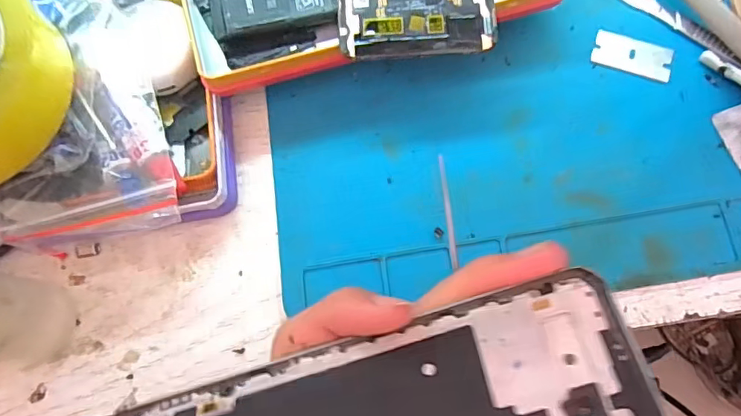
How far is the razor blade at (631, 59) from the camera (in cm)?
25.6
